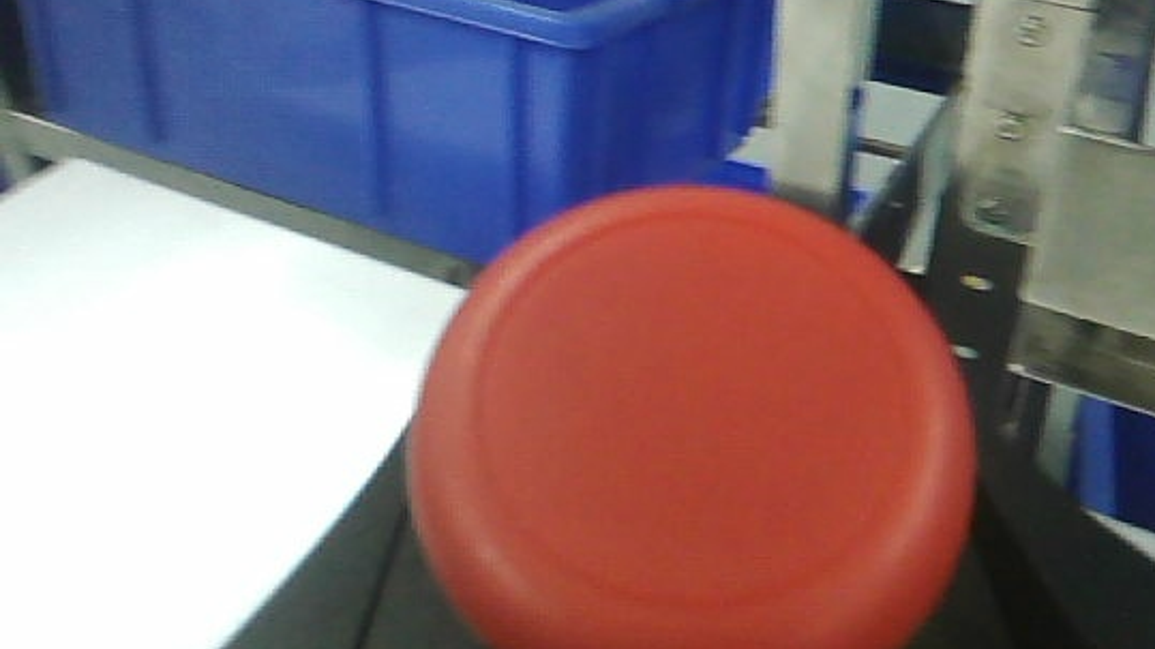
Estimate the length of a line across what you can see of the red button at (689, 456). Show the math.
True span ≈ 4.1 cm
Endpoints: (410, 456), (973, 456)
Span in pixels = 973 − 410 = 563 px
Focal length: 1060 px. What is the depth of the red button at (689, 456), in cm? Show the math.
Depth = focal length × true span / span in pixels = 1060 × 4.1 / 563 = 7.7 cm
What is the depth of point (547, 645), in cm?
6.7
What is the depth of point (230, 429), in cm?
47.9
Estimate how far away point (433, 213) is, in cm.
65.0
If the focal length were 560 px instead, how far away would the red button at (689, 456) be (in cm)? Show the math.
Depth = focal length × true span / span in pixels = 560 × 4.1 / 563 = 4.1 cm
